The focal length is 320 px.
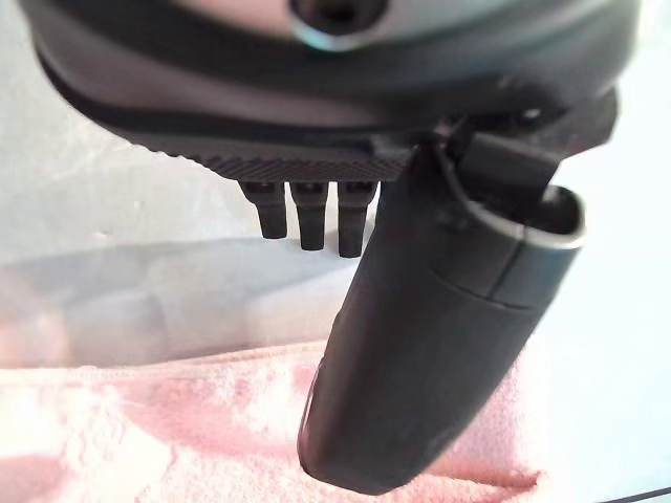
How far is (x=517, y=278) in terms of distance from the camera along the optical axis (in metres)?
0.048

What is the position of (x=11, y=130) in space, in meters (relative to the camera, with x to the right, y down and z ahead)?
(-0.185, -0.075, 0.176)

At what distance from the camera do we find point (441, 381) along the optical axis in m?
0.059

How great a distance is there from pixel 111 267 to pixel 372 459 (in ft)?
0.620

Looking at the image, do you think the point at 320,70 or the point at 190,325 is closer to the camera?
the point at 320,70

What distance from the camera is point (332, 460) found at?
0.080 metres

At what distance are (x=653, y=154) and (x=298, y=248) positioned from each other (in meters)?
0.262

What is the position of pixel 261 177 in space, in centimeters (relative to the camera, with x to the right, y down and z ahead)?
(-2.0, -2.3, 8.6)

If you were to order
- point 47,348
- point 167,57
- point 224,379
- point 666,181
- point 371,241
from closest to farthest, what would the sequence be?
point 167,57 < point 371,241 < point 224,379 < point 47,348 < point 666,181

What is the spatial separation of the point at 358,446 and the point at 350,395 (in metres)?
0.014

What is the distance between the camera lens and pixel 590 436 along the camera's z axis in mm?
234

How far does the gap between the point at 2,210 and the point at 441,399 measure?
9.86 inches

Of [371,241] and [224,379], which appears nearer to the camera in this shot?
[371,241]

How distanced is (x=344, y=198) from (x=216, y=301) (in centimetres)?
10.9

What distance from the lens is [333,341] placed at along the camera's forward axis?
76mm

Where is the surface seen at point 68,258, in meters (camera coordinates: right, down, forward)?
(-0.158, -0.003, 0.186)

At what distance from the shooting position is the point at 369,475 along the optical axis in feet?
0.251

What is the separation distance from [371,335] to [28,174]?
0.227m

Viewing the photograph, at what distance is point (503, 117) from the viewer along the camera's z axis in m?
0.048

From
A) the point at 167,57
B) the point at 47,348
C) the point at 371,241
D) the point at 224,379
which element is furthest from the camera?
the point at 47,348

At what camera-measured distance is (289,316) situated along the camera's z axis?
204 millimetres

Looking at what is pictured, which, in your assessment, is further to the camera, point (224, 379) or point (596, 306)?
point (596, 306)

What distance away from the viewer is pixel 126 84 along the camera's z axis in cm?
4.7
